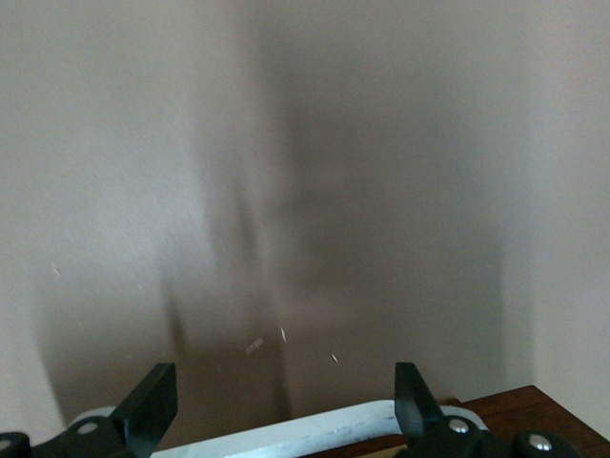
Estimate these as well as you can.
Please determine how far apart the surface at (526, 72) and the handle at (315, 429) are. approx. 289 mm
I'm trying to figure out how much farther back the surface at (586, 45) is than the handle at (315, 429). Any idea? approx. 99 mm
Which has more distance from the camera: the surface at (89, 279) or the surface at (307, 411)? the surface at (307, 411)
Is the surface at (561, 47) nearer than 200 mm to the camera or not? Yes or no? no
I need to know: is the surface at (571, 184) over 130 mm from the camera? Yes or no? yes
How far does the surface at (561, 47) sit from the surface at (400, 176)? approx. 158 mm
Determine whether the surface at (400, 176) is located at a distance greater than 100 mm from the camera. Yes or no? yes
